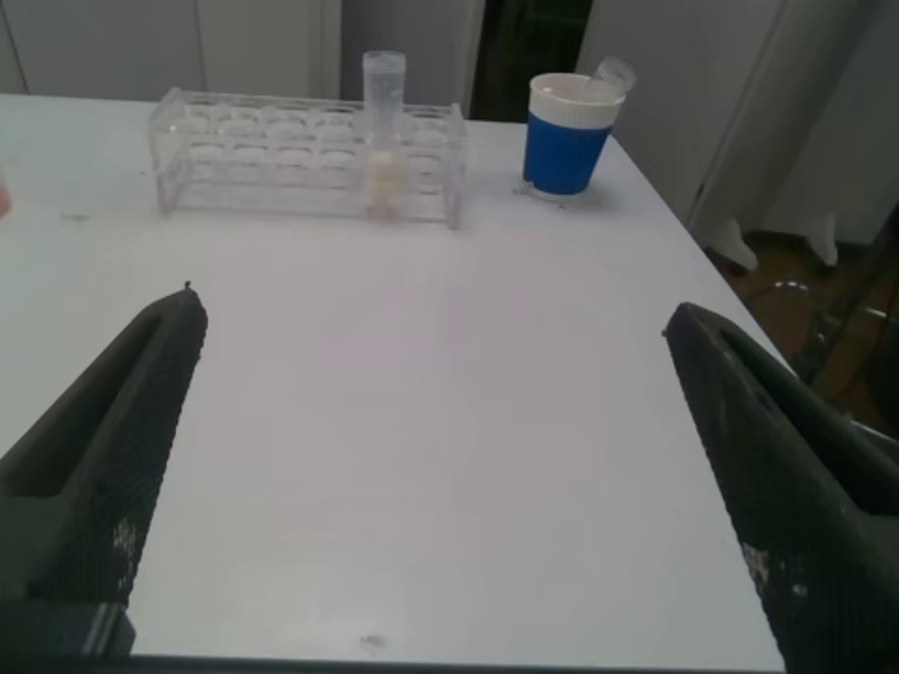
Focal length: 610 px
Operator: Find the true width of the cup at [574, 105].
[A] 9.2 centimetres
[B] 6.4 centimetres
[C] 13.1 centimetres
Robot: B
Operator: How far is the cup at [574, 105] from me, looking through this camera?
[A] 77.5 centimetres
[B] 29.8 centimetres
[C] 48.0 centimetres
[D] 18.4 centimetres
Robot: C
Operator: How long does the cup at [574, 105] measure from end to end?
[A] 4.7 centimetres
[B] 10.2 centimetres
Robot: B
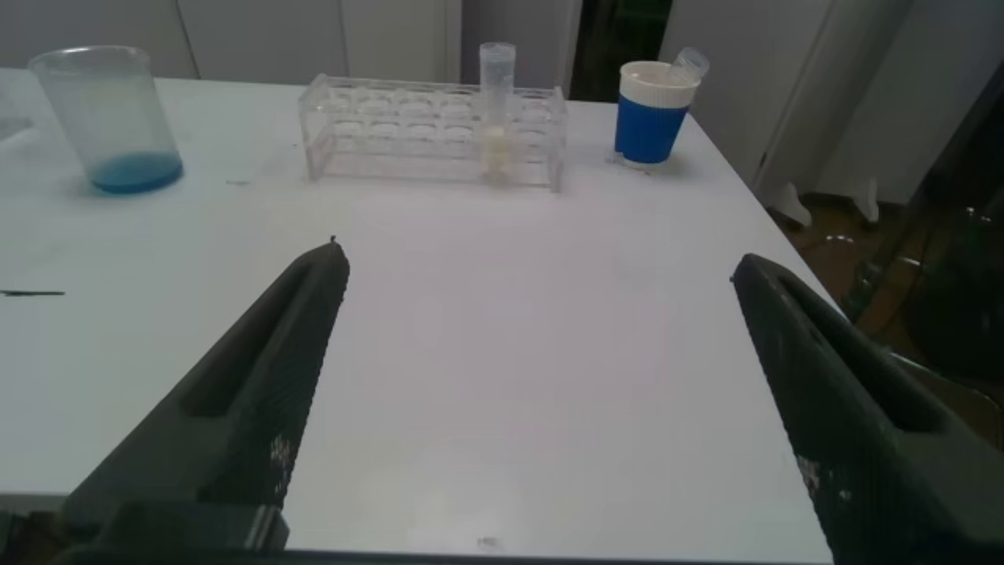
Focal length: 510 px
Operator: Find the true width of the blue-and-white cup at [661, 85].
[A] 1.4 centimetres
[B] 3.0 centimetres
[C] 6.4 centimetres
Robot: C
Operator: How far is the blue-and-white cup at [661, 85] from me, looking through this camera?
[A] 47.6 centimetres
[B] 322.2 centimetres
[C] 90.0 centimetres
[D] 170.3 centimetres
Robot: A
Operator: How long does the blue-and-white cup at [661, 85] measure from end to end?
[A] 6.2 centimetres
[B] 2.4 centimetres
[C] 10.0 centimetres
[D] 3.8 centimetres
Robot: C
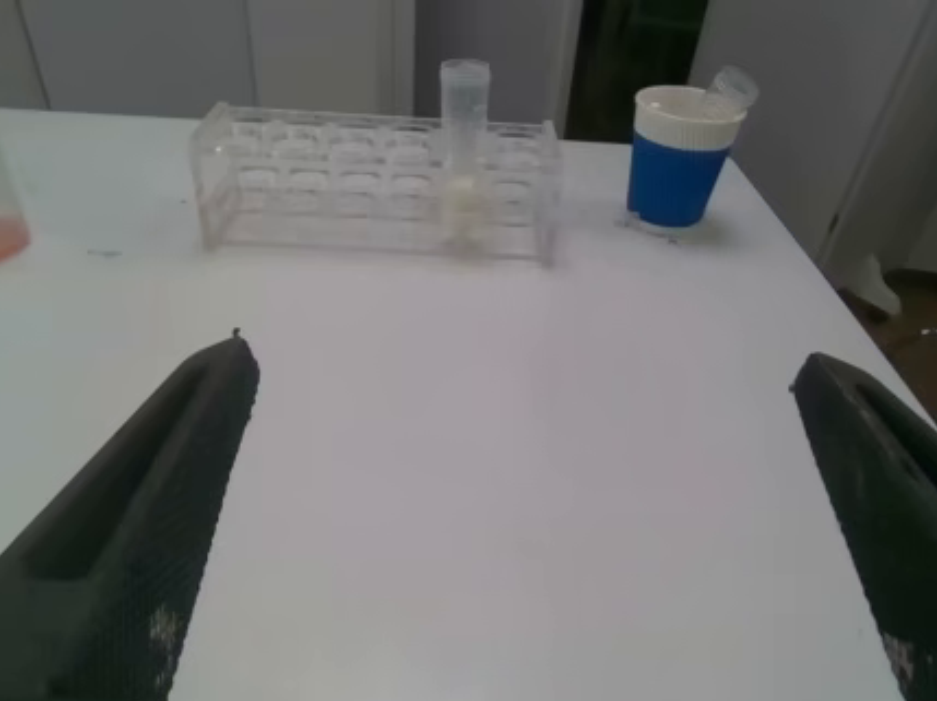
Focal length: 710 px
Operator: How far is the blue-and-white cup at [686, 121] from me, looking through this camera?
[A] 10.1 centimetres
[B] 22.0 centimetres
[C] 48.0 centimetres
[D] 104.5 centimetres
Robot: C
